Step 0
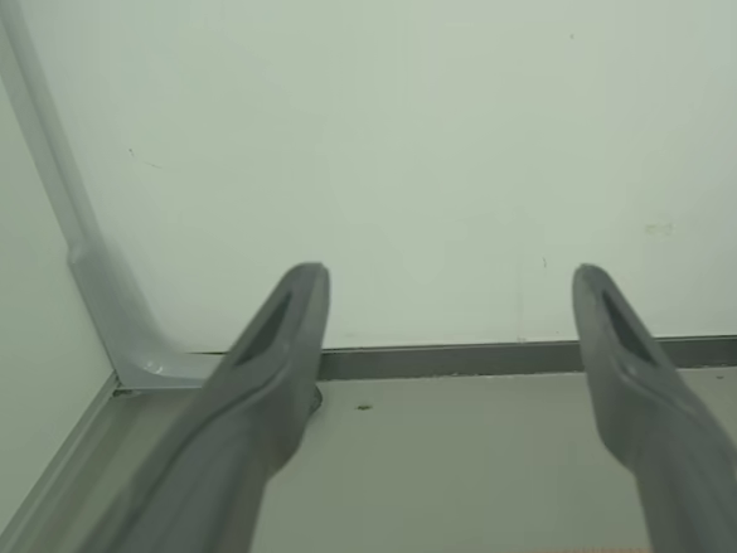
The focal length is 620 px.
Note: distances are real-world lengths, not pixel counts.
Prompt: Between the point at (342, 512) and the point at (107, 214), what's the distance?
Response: 40.7 centimeters

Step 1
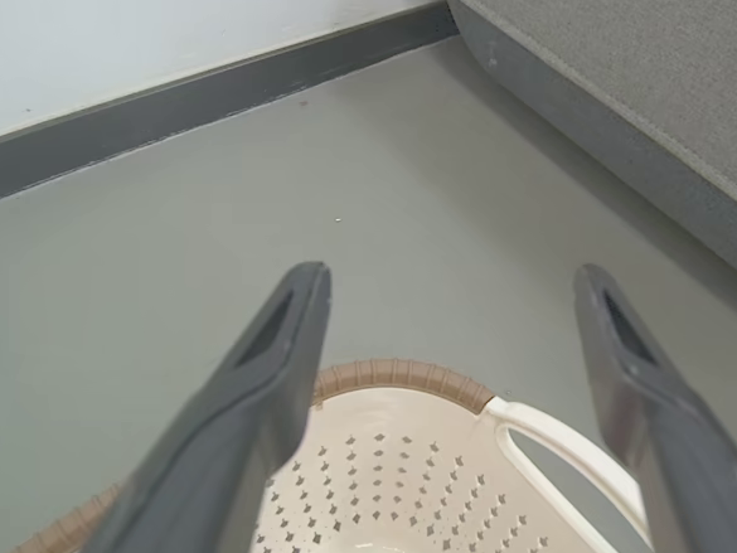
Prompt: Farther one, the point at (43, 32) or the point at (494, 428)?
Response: the point at (43, 32)

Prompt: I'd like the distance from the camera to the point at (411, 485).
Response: 31.3 centimeters

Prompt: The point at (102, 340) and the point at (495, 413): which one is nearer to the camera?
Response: the point at (495, 413)

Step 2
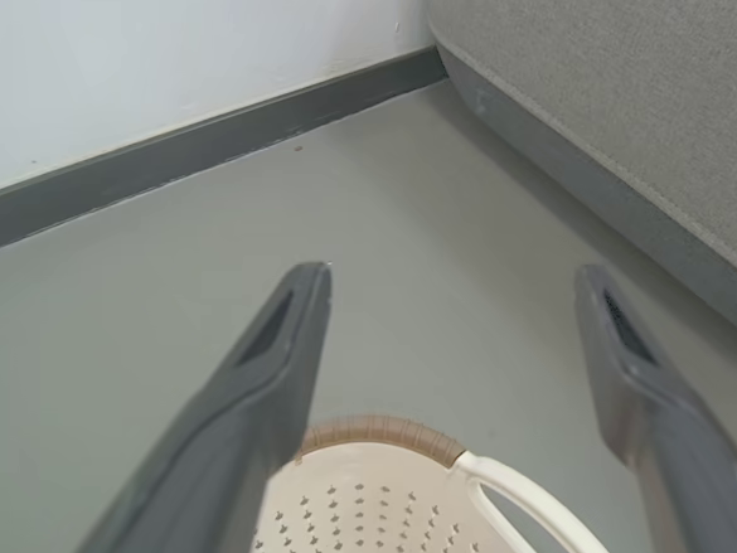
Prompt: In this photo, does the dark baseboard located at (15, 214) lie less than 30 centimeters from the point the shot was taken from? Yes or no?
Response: no

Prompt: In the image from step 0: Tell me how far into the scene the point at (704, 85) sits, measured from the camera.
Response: 54.7 centimeters

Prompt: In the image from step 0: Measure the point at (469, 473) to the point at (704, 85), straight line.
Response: 46.8 centimeters

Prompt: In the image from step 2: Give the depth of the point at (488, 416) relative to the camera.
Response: 44.1 centimeters

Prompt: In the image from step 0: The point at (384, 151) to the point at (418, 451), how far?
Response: 33.6 centimeters

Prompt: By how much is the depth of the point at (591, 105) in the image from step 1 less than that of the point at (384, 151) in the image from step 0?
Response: 17.8 centimeters

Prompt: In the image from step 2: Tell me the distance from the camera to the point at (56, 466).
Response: 41.4 centimeters

